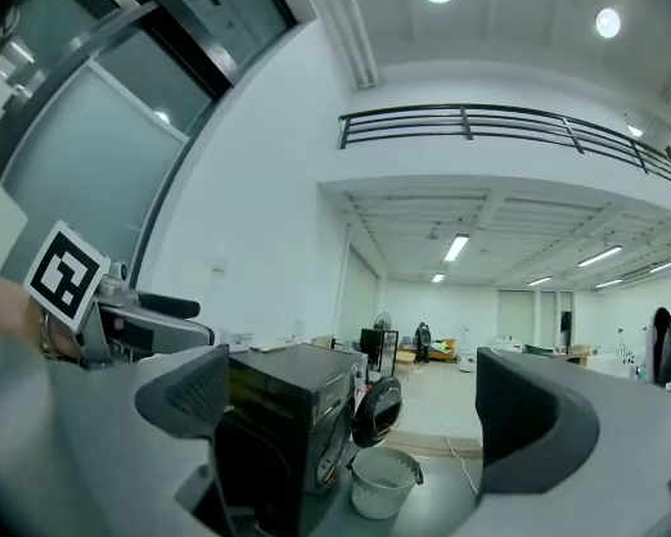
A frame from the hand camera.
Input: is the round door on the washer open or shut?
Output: the round door is swung open.
Input: Less than 2 meters from the camera: is that where the surface at x=354, y=270 is? (yes/no)
Output: no
Input: From the camera, how far is the surface at x=318, y=183? Report lengths in meters. Reply in plain English.
Output: It's roughly 2.05 meters from the lens.
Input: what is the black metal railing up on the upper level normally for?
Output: it's there to keep people from falling off the edge.
Input: How far back from the lens is the surface at x=383, y=378? Report lengths in meters. Reply in plain English.
Output: The surface at x=383, y=378 sits about 1.10 meters away.
Input: Tell me the distance from the viewpoint to the machine at x=291, y=428. Report lengths in meters. Reply in plain English.
Output: About 0.53 meters from the camera.
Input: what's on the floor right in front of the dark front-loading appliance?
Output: a light-colored plastic basket is on the floor in front of it.
